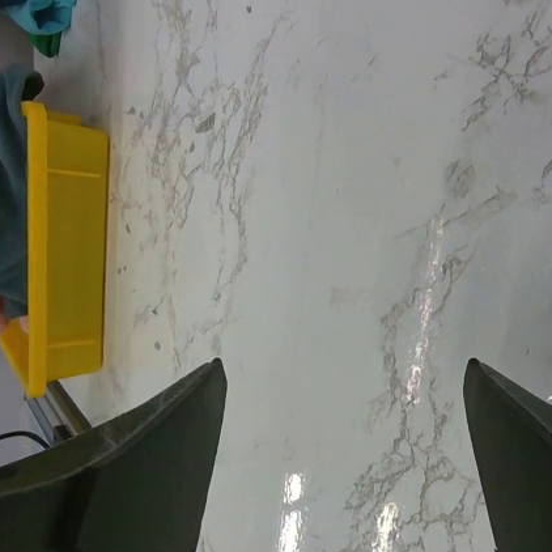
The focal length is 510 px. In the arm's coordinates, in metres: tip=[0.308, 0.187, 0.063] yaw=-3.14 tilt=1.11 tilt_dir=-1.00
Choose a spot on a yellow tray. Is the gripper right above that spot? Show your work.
Yellow tray: pixel (66, 238)
Going straight down, the gripper lands at: (451, 360)
Gap right in the image ≈ -0.362 m
Gap up in the image ≈ 0.075 m
Image right, in the arm's axes = (cos(yaw), sin(yaw)) = (cos(-3.14), sin(-3.14)) = (-1.000, -0.002)
Image up, in the arm's axes = (-sin(yaw), cos(yaw)) = (0.002, -1.000)
Move = gap right × image right + gap up × image up = -0.362 × (-1.000, -0.002) + 0.075 × (0.002, -1.000) = (0.362, -0.074) m
New position = tip + move = (0.308, 0.187) + (0.362, -0.074) = (0.670, 0.113) m
Distance to move = √(0.362² + (-0.074)²) = 0.369 m
Lined up (within 0.02 m)? 0.369 ≥ 0.02, so no
